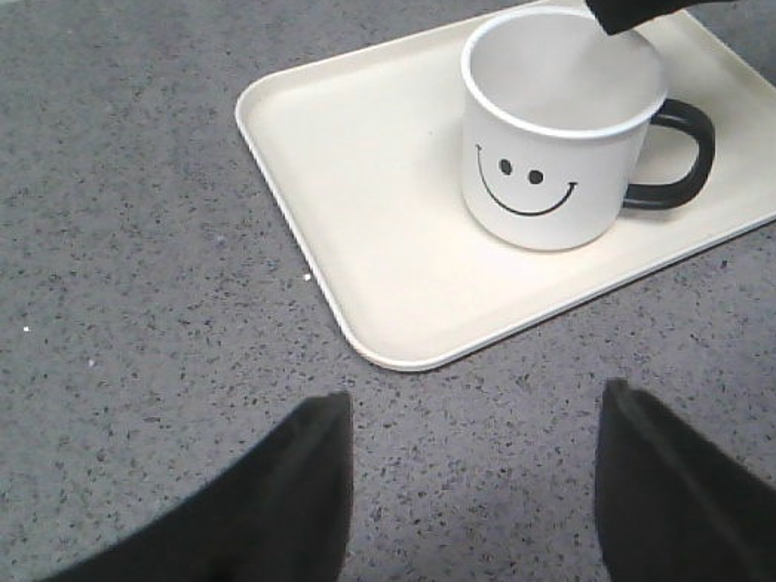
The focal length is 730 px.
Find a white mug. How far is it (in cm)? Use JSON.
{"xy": [566, 95], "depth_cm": 38.1}
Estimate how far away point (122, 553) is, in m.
0.072
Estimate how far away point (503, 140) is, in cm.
31.8
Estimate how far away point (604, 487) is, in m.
0.112
